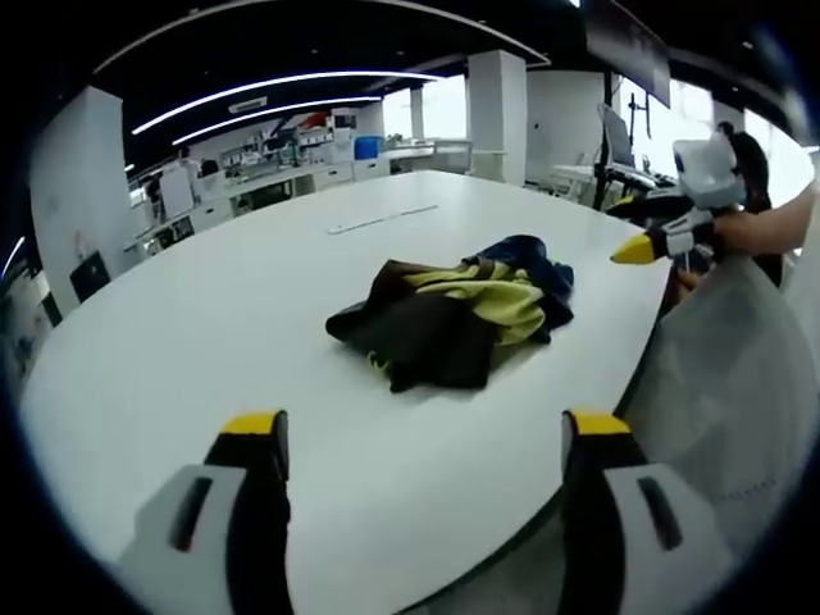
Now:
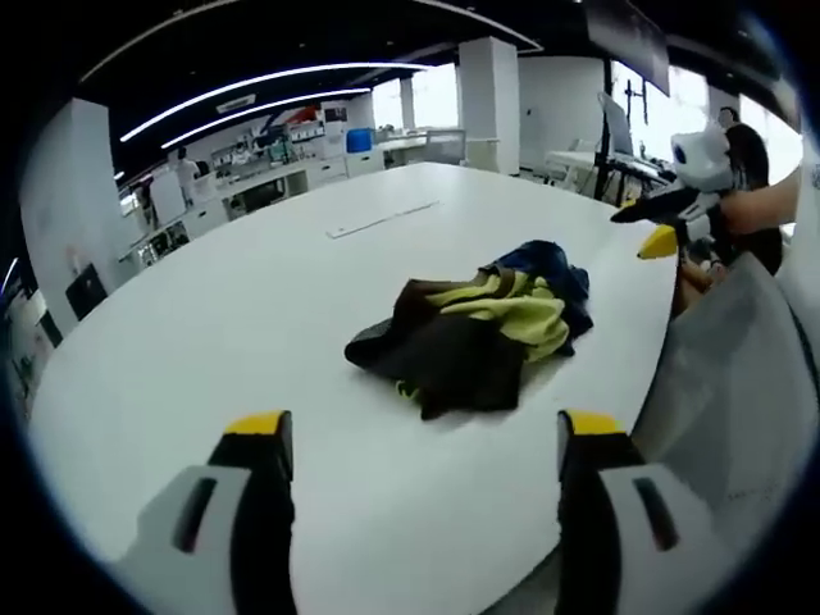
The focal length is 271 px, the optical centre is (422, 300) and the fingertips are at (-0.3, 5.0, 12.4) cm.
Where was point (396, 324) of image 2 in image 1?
[373, 301]
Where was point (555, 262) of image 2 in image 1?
[535, 254]
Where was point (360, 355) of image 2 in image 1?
[339, 328]
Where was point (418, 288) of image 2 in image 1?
[396, 269]
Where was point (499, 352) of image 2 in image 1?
[469, 330]
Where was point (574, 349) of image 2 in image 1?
[551, 337]
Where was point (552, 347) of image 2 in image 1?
[527, 332]
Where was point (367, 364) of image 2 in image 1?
[345, 337]
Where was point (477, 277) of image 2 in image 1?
[459, 266]
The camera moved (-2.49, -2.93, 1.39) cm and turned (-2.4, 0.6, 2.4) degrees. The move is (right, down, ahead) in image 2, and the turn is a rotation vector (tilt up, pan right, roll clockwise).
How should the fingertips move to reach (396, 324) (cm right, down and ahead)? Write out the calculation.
In image 1: (373, 301)
Lens distortion: small
With the camera's turn undone = (373, 301) rotated by (2.4, -0.6, -2.4) degrees = (370, 292)
Disparity in y = 292 - 324 = -32 px
Pixels from centre = 292 - 300 = -8 px
Depth = (focal length · move down - pixels from centre · move ahead) / disparity = (271 · (-2.93) - (-8) · 1.39) / (-32) = (-794.03 - (-11.12)) / (-32) = -782.91 / (-32) = 24.5 cm
Right of the camera = (x - centre x) · depth / focal length = (396 - 422) · 24.5 / 271 = -2.4 cm
Down from the camera = (y - centre y) · depth / focal length = (324 - 300) · 24.5 / 271 = 2.2 cm
From the fingertips = (right, down, depth) - fingertips = (-2.4, 2.2, 24.5) - (-0.3, 5.0, 12.4) = (-2.1, -2.8, 12.1) cm
Between the fingers? no
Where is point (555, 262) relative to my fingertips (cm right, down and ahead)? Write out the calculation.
In image 1: (535, 254)
Lens distortion: too large to triangulate
Estimated depth ≈ 28.5 cm
Right of the camera ≈ 15.4 cm
Down from the camera ≈ -4.5 cm
From the fingertips = (right, down, depth) - fingertips = (15.4, -4.5, 28.5) - (-0.3, 5.0, 12.4) = (15.7, -9.5, 16.1) cm
Between the fingers? no
